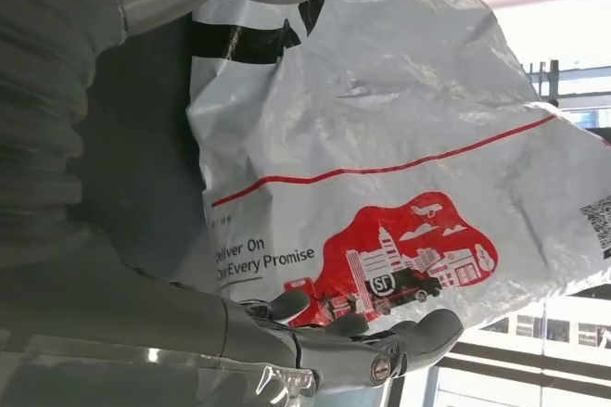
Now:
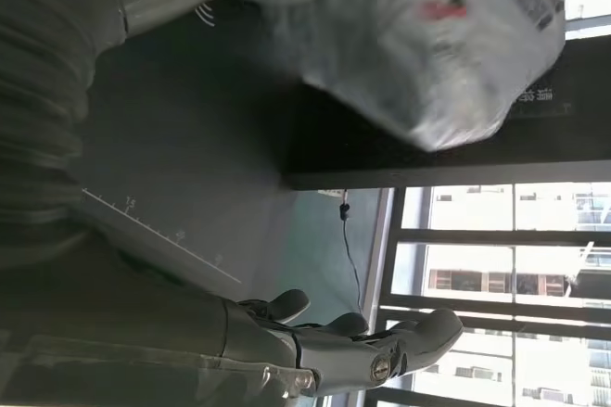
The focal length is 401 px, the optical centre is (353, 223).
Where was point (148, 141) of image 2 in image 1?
[194, 219]
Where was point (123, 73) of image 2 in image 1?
[177, 157]
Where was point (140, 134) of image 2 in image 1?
[187, 214]
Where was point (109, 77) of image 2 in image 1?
[164, 162]
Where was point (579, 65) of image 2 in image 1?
out of view
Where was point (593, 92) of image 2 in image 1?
out of view
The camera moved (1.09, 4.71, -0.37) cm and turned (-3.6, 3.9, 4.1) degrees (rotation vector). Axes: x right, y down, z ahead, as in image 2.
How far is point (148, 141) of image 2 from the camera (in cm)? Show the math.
Match in image 1: (194, 219)
Lens distortion: small
Corrected for the turn = (194, 219) rotated by (3.6, -3.9, -4.1) degrees = (160, 206)
Parallax in y = 206 - 141 = 65 px
Pixels from centre = 206 - 223 = -17 px
Depth = (focal length × move down - pixels from centre × move ahead) / parallax = (401 × 4.71 - (-17) × (-0.37)) / 65 = (1888.71 - 6.29) / 65 = 1882.42 / 65 = 29.0 cm
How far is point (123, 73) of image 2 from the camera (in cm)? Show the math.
Match in image 1: (177, 157)
Lens distortion: small
Corrected for the turn = (177, 157) rotated by (3.6, -3.9, -4.1) degrees = (136, 143)
Parallax in y = 143 - 73 = 70 px
Pixels from centre = 143 - 223 = -80 px
Depth = (focal length × move down - pixels from centre × move ahead) / parallax = (401 × 4.71 - (-80) × (-0.37)) / 70 = (1888.71 - 29.6) / 70 = 1859.11 / 70 = 26.6 cm
